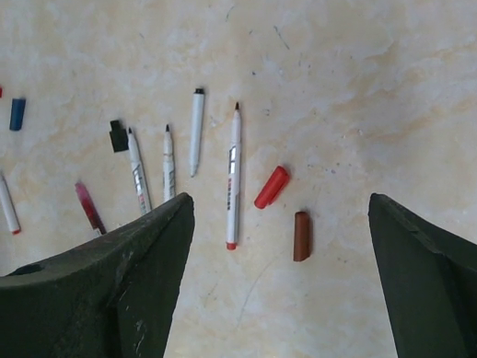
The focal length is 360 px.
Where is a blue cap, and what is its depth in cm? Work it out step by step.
Location: (18, 103)
Edges: (15, 131), (19, 99)
Size in the image = √((19 − 15)² + (131 − 99)²) = 32 px
Real size ≈ 4.1 cm
Distance = focal length × real size ÷ size in the image = 360 × 4.1 ÷ 32 = 46.1 cm
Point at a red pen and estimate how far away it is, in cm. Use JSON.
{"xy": [86, 202], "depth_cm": 40.5}
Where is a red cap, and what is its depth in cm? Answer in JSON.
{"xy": [278, 179], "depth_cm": 30.7}
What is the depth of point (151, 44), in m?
0.354
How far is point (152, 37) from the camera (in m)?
0.353
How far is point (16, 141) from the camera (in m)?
0.451
